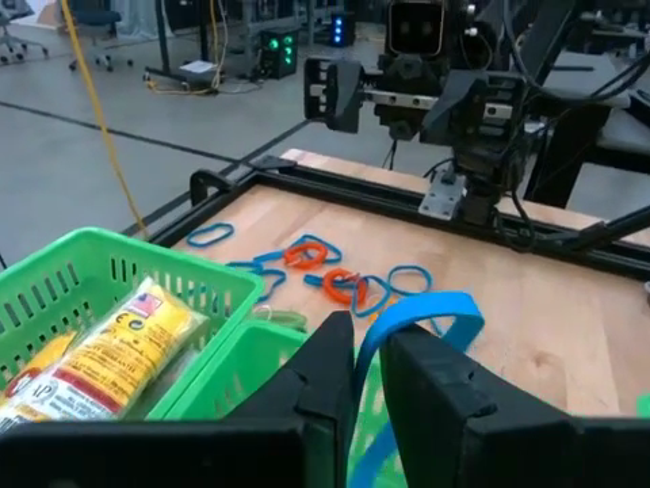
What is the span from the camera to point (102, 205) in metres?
2.34

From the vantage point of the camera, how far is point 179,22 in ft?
14.30

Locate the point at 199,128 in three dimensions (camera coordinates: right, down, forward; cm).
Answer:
(-96.4, -88.9, 337.3)

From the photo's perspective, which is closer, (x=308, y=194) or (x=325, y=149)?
(x=308, y=194)

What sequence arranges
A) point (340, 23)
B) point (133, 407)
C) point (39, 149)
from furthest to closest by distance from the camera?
point (340, 23) > point (39, 149) > point (133, 407)

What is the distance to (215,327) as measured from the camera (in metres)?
0.22

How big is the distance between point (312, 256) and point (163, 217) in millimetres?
1902

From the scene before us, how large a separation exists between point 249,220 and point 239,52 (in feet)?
14.50

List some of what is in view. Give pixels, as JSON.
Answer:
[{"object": "band", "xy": [405, 315]}]

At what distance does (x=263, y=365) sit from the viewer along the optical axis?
7.32 inches

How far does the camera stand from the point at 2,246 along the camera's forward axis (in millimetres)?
1981

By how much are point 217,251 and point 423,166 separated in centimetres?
257.5

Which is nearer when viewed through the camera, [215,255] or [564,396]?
[564,396]

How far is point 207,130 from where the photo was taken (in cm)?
333.1

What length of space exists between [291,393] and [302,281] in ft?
1.56

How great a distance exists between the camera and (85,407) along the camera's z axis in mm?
145

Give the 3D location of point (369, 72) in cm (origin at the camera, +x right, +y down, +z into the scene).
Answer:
(3.7, -14.6, 37.5)

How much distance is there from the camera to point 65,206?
2303 mm
